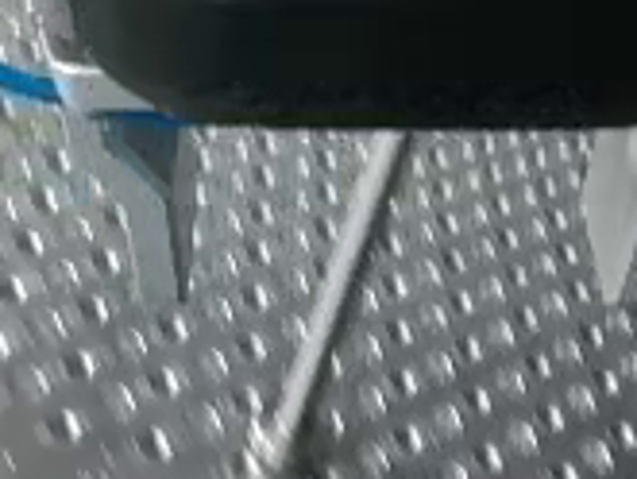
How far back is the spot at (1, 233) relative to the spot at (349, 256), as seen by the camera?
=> 6.6 centimetres
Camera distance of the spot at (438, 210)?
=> 37.4 centimetres
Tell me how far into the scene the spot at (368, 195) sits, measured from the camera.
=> 22.9 centimetres
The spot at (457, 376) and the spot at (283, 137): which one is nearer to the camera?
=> the spot at (457, 376)
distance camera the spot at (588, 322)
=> 34.9 centimetres
